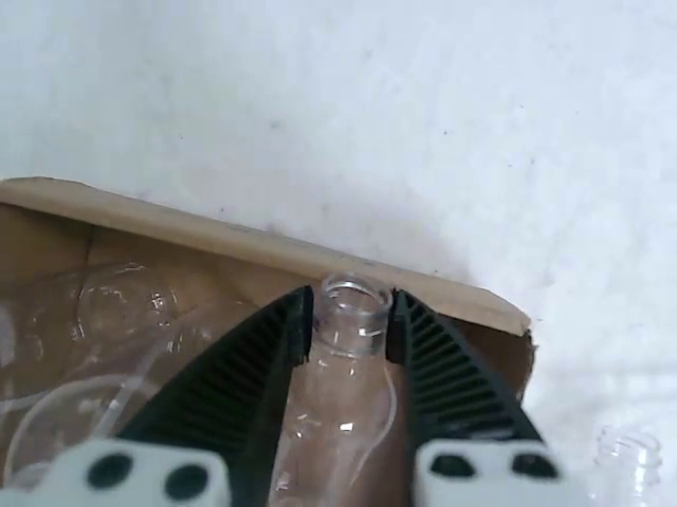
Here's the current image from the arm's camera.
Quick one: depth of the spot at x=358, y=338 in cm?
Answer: 14 cm
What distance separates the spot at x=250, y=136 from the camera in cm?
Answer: 19 cm
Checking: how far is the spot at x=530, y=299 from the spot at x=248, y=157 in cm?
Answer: 13 cm
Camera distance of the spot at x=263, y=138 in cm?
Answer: 19 cm
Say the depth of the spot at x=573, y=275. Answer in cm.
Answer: 19 cm
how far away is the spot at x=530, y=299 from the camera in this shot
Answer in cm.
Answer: 19 cm
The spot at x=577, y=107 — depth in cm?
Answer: 19 cm
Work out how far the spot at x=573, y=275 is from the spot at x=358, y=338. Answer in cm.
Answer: 10 cm
